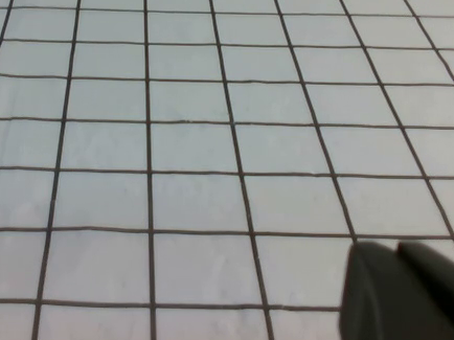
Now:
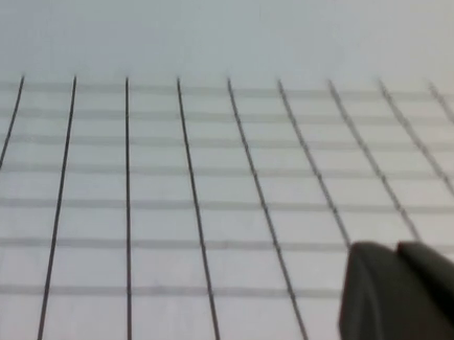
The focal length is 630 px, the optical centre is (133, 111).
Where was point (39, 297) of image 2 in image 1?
[56, 123]
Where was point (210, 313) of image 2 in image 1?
[232, 143]
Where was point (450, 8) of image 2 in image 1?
out of view
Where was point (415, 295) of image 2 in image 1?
on the gripper
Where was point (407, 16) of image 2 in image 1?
out of view
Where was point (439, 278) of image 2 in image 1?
on the gripper
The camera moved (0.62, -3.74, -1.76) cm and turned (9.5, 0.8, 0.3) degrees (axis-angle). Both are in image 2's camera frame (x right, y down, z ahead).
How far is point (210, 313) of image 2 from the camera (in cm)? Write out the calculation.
Same point in image 1: (232, 143)
Lens distortion: small
Corrected for the turn = (232, 143) rotated by (-9.5, -0.8, -0.3) degrees = (226, 249)
Disparity in y = 249 - 313 = -64 px
Pixels from centre = 249 - 111 = 138 px
Depth = (focal length · move down - pixels from centre · move ahead) / disparity = (630 · (-3.74) - 138 · (-1.76)) / (-64) = (-2356.2 - (-242.88)) / (-64) = -2113.32 / (-64) = 33.0 cm
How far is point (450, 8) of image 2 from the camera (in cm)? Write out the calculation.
Same point in image 1: out of view, so can't triangulate
Depth ≈ 51.5 cm
